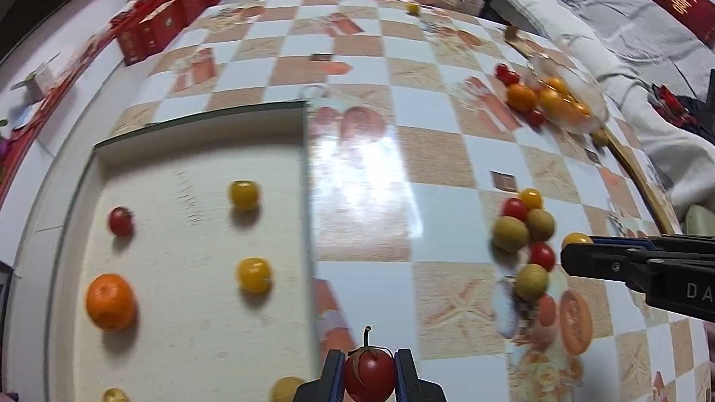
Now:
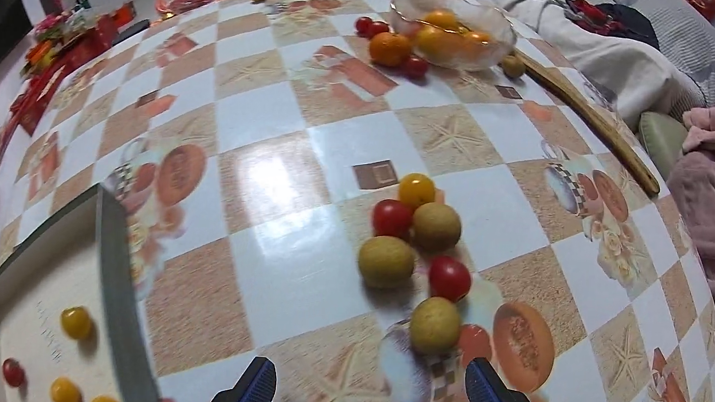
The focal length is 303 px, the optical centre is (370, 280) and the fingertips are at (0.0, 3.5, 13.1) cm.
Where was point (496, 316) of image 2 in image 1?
[562, 296]
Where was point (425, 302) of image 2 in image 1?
[529, 266]
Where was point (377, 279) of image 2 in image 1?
[503, 241]
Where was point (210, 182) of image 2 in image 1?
[389, 142]
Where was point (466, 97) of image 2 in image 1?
[564, 151]
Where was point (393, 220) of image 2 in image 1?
[517, 211]
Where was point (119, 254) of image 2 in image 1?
[307, 160]
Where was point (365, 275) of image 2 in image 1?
[495, 237]
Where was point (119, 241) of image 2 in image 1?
[306, 152]
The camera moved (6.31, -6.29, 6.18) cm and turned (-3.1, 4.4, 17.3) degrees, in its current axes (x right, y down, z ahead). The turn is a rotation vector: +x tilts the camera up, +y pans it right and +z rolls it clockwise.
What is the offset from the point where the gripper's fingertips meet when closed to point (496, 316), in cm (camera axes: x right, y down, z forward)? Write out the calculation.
In image 1: (562, 296)
Lens distortion: too large to triangulate
Depth ≈ 15.7 cm
Right of the camera ≈ 7.0 cm
Down from the camera ≈ 2.0 cm
Offset = (right, down, depth) − fingertips = (7.0, 2.0, 15.7) − (0.0, 3.5, 13.1) = (7.0, -1.5, 2.6) cm
Between the fingers? no
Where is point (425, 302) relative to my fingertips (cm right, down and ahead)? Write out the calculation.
In image 1: (529, 266)
Lens distortion: too large to triangulate
Depth ≈ 13.7 cm
Right of the camera = (x − centre x) × depth ÷ focal length = (425 − 370) × 13.7 ÷ 303 = 2.5 cm
Down from the camera = (y − centre y) × depth ÷ focal length = (302 − 280) × 13.7 ÷ 303 = 1.0 cm
Offset = (right, down, depth) − fingertips = (2.5, 1.0, 13.7) − (0.0, 3.5, 13.1) = (2.5, -2.5, 0.6) cm
Between the fingers? no
